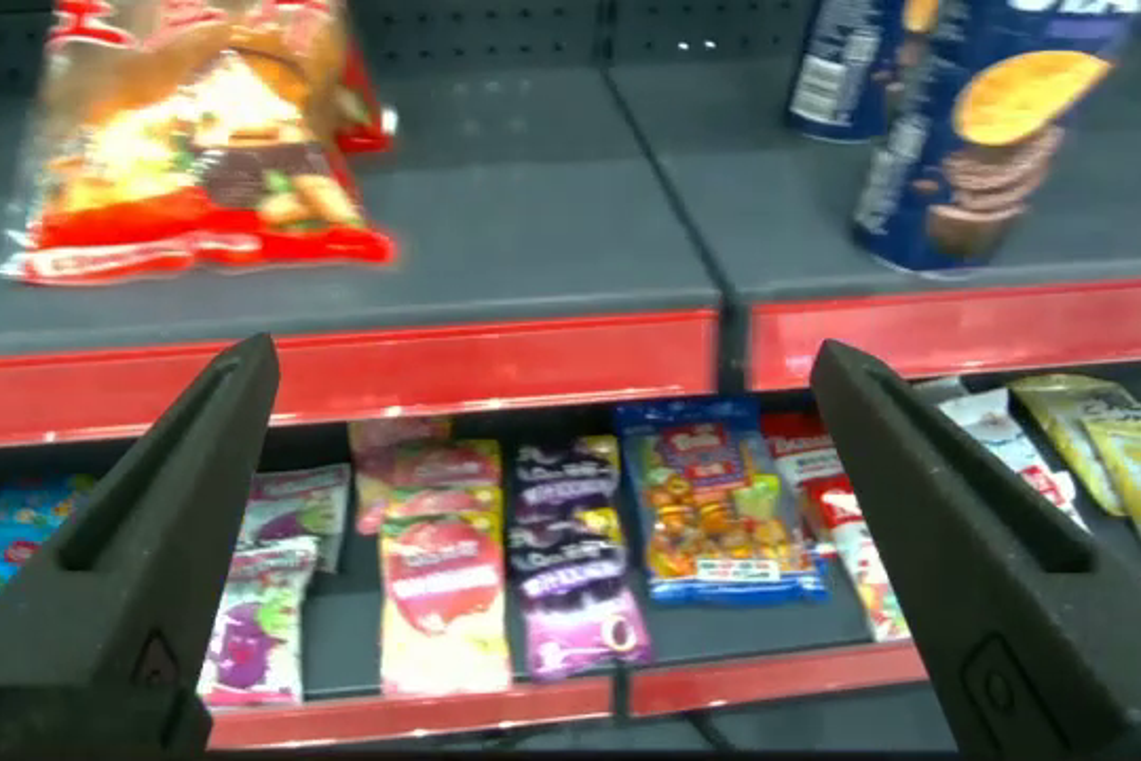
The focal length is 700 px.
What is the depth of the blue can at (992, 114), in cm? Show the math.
Physical span: about 6.6 cm
Edge pixels: (918, 69), (1055, 153)
Span in the image = sqrt((1055 - 918)^2 + (153 - 69)^2) = 161 px
Distance from the camera = focal length * physical span / span in the image = 700 * 6.6 / 161 = 28.7 cm
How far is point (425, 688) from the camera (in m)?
0.615
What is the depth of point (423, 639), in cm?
63.5
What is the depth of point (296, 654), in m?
0.621
